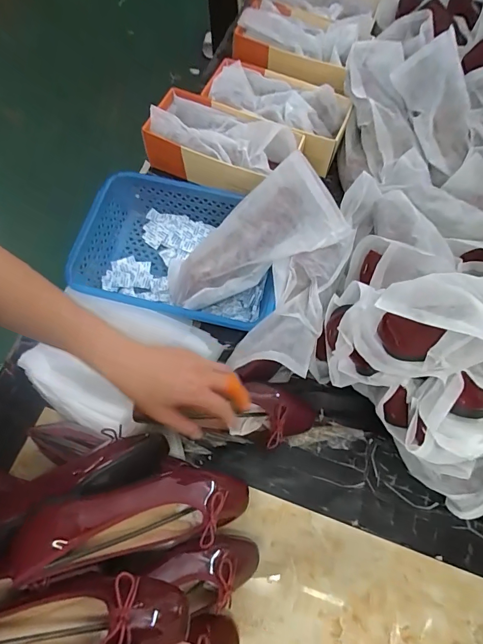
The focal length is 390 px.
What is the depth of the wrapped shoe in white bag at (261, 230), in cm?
62.3
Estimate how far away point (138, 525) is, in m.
0.419
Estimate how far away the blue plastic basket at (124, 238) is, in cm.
66.1
